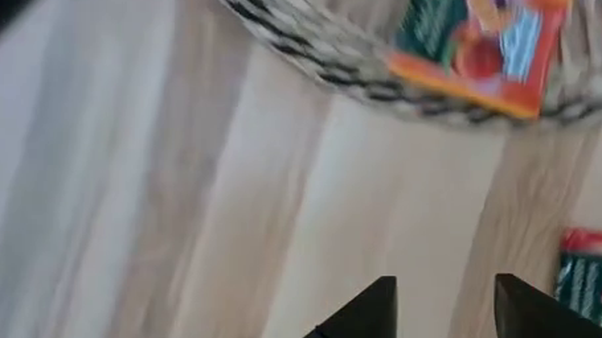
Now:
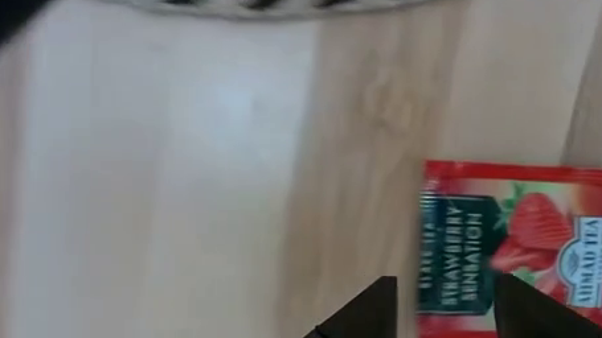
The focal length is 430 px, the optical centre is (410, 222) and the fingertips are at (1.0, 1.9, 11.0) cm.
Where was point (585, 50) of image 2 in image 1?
out of view
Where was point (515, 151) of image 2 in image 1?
out of view
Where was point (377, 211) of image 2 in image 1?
[529, 257]
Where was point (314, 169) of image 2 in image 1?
[492, 225]
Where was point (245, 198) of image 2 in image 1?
[445, 241]
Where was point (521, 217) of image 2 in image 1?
out of view
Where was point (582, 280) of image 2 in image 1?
out of view
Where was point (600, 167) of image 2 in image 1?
out of view
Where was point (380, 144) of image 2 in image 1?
[536, 213]
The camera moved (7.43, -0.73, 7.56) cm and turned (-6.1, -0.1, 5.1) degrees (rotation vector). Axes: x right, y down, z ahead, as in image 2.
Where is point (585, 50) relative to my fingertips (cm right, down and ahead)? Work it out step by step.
Same point in image 1: out of view, so can't triangulate
Estimated depth ≈ 14.4 cm
Right of the camera = (x - centre x) × depth / focal length = (585 - 410) × 14.4 / 430 = 5.9 cm
Down from the camera = (y - centre y) × depth / focal length = (50 - 222) × 14.4 / 430 = -5.8 cm
From the fingertips = (right, down, depth) - fingertips = (5.9, -5.8, 14.4) - (1.0, 1.9, 11.0) = (4.9, -7.7, 3.4) cm
Would the fingertips close on that exact spot? no
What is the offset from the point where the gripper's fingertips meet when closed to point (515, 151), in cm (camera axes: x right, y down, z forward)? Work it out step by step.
Same point in image 1: out of view, so can't triangulate
Estimated depth ≈ 14.9 cm
Right of the camera = (x - centre x) × depth / focal length = (515 - 410) × 14.9 / 430 = 3.6 cm
Down from the camera = (y - centre y) × depth / focal length = (151 - 222) × 14.9 / 430 = -2.5 cm
From the fingertips = (right, down, depth) - fingertips = (3.6, -2.5, 14.9) - (1.0, 1.9, 11.0) = (2.6, -4.4, 3.9) cm
Would the fingertips close on that exact spot? no
